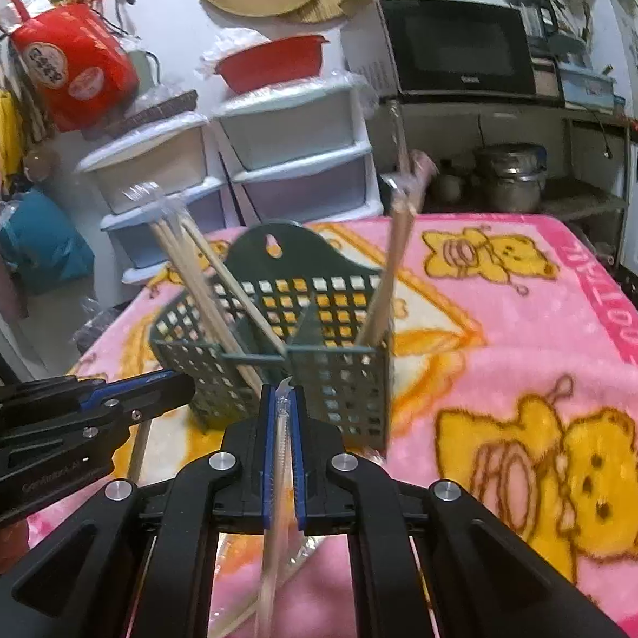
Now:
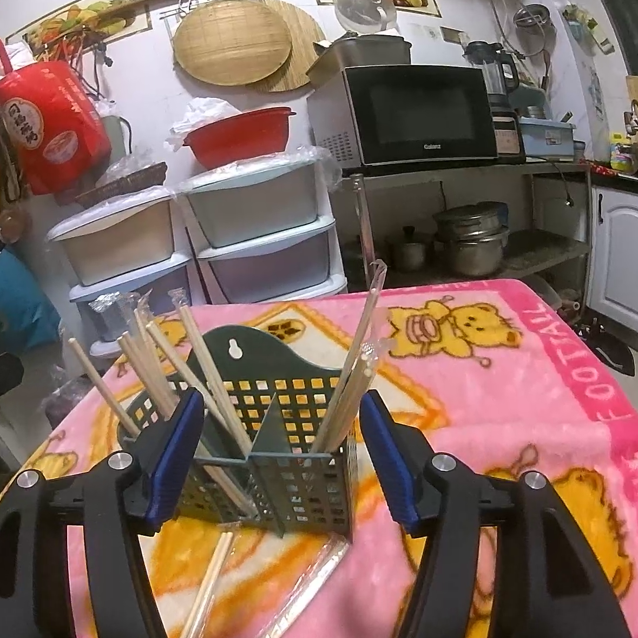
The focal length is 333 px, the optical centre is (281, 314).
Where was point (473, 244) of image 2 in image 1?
[511, 181]
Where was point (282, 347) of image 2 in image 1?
[322, 243]
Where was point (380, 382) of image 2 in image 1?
[417, 299]
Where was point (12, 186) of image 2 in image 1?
[37, 127]
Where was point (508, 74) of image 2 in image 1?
[547, 20]
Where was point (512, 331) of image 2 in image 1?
[549, 264]
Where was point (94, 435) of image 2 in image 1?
[125, 355]
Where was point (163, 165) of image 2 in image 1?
[194, 93]
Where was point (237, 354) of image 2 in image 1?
[276, 252]
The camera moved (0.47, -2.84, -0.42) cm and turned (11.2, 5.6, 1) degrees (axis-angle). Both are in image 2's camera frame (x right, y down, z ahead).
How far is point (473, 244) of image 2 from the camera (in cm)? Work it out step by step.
In image 1: (511, 181)
Lens distortion: too large to triangulate
Depth ≈ 85.0 cm
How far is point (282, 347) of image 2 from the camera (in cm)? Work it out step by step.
In image 1: (322, 243)
Lens distortion: small
Corrected for the turn = (322, 243) rotated by (-11.2, -5.6, -1) degrees = (288, 309)
Parallax in y = 309 − 347 = -38 px
Pixels from centre = 309 − 314 = -5 px
Depth = (focal length × move down − pixels from centre × move ahead) / parallax = (333 × (-2.84) − (-5) × (-0.42)) / (-38) = (-945.72 − 2.1) / (-38) = -947.82 / (-38) = 24.9 cm
